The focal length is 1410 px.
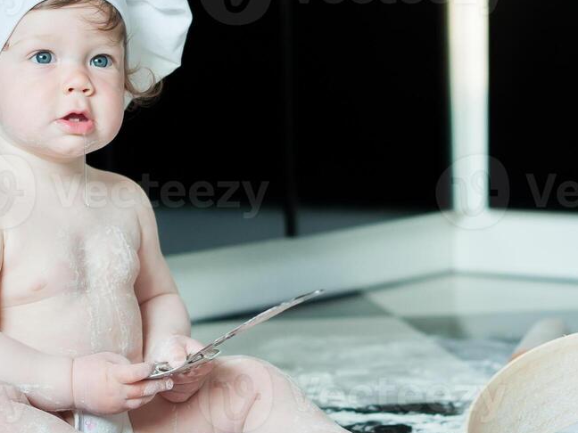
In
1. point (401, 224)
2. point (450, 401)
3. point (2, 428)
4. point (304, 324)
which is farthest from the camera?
point (401, 224)

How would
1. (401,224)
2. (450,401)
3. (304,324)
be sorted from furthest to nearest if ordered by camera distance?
1. (401,224)
2. (304,324)
3. (450,401)

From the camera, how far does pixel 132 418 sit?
4.01ft

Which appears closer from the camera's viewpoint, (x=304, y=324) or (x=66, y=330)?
(x=66, y=330)

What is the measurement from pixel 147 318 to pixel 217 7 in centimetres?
67

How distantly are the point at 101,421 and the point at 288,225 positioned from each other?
86cm

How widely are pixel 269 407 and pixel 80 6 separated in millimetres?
373

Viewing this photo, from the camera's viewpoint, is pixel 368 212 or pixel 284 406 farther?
pixel 368 212

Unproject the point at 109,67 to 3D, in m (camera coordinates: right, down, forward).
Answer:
(-0.15, -0.13, 1.18)

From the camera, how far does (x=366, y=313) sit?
1.97m

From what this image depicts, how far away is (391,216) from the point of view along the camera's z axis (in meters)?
2.16

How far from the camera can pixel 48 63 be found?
1.16 m

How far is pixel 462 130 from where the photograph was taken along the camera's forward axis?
231 cm

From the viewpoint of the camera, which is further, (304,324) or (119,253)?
(304,324)

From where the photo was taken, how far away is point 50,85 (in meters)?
1.15

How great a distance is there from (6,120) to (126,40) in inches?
5.1

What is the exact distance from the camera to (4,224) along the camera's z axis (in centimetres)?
116

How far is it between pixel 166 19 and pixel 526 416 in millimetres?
472

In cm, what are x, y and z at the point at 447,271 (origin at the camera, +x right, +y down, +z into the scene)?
(26, 9, 233)

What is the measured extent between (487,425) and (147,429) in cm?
32

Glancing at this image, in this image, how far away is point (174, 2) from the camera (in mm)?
1244

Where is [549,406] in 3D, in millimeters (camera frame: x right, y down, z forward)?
(200, 146, 1081)

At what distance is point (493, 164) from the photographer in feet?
7.41
